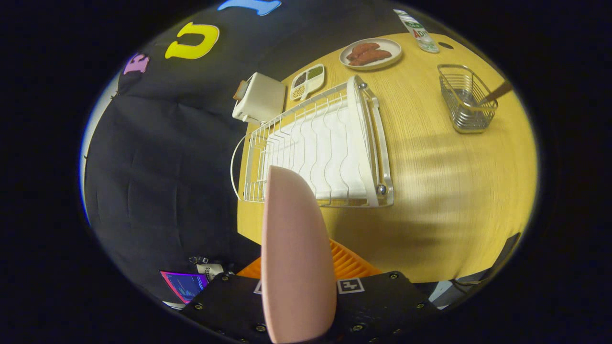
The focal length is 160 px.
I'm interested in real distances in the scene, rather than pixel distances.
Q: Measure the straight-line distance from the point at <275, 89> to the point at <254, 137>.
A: Roughly 218 mm.
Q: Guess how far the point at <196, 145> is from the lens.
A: Roughly 739 mm.
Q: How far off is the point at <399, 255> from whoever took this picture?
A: Roughly 209 mm.
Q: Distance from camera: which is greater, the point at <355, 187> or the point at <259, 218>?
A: The point at <259, 218>.
